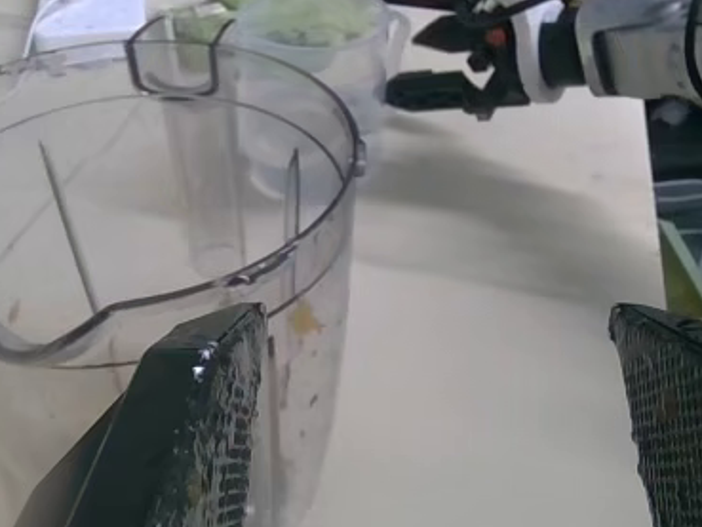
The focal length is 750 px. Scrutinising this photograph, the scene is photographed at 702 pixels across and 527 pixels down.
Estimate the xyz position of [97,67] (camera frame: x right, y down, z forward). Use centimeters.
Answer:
(-8.3, -6.4, 24.6)

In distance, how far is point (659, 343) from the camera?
0.09m

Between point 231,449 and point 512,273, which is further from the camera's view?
point 512,273

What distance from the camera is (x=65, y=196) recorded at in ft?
0.85

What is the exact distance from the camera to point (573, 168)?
1.694 feet

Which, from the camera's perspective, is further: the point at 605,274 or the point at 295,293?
the point at 605,274

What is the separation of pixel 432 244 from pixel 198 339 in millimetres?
373

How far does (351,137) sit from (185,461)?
0.492ft

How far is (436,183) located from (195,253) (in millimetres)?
237

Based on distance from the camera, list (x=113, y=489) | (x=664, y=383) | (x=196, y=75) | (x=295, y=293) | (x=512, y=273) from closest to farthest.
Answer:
(x=113, y=489) → (x=664, y=383) → (x=295, y=293) → (x=196, y=75) → (x=512, y=273)

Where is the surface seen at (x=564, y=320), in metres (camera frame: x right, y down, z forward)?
(0.114, 0.031, 0.403)

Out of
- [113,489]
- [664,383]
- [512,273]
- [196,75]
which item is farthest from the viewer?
[512,273]

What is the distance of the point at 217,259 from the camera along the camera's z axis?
0.964ft

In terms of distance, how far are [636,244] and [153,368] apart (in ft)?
1.41

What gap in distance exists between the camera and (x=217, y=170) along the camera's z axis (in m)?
0.27

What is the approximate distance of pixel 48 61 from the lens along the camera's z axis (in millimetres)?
238

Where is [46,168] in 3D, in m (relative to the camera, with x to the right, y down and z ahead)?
(-0.101, -0.031, 0.250)

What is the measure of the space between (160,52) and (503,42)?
25.8 cm

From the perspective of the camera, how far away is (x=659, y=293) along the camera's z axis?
0.42 meters

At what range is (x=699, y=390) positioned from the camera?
0.08 metres

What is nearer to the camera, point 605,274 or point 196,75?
point 196,75

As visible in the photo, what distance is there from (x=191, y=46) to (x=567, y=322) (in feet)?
0.83

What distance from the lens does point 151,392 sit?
0.07 m
